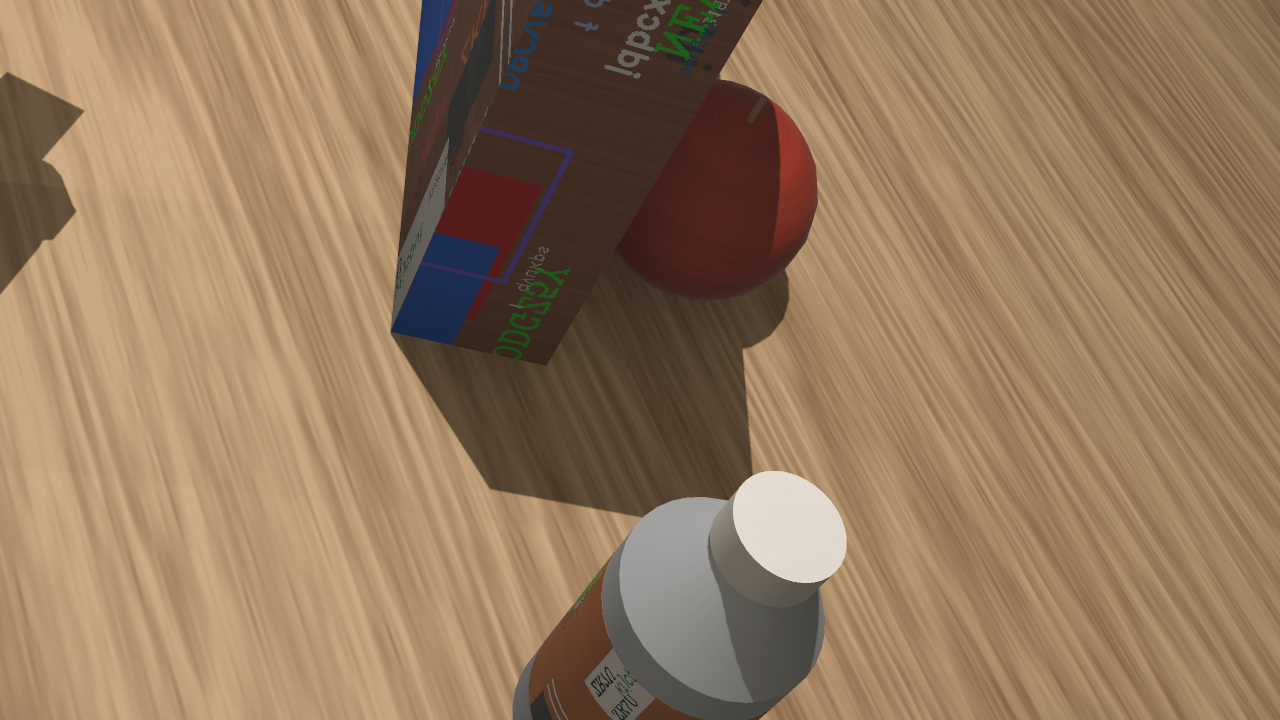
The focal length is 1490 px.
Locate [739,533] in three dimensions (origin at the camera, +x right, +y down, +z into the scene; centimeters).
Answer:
(2.3, 4.0, 34.5)

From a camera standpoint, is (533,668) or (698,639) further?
(533,668)

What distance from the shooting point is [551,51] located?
0.40m

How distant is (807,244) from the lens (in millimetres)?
599

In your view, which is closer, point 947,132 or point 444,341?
point 444,341

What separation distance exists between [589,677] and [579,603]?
2.2 cm

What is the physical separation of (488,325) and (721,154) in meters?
0.10

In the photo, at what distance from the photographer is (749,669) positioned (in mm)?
360

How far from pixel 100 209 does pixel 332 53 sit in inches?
4.68

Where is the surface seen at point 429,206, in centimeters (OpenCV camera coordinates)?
(-6.7, -4.9, 47.3)

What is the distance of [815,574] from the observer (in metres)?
0.35

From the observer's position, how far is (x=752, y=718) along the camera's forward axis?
378 millimetres

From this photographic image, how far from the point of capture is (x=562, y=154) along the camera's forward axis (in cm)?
42.8

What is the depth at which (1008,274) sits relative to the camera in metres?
0.64

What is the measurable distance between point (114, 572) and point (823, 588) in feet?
0.74

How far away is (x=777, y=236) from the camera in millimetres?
511

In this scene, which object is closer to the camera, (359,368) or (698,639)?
(698,639)
